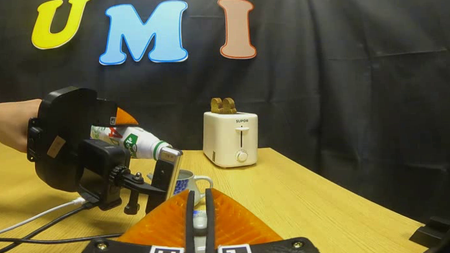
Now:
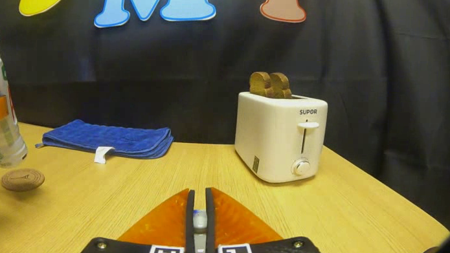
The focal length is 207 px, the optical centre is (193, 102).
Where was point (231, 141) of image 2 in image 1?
[200, 145]
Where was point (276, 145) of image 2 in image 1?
[223, 142]
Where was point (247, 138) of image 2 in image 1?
[209, 141]
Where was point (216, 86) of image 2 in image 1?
[189, 108]
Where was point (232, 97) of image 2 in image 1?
[200, 116]
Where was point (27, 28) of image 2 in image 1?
[40, 57]
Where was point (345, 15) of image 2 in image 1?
[288, 49]
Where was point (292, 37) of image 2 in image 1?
[246, 69]
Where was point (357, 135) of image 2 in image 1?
[299, 139]
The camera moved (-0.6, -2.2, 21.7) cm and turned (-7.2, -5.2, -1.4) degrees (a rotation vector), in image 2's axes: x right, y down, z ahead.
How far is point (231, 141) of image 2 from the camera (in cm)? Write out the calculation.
In image 1: (200, 145)
Lens distortion: too large to triangulate
Depth by eye: about 53.5 cm
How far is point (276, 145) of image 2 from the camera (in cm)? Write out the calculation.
In image 1: (223, 142)
Lens distortion: too large to triangulate
Depth by eye: about 29.5 cm
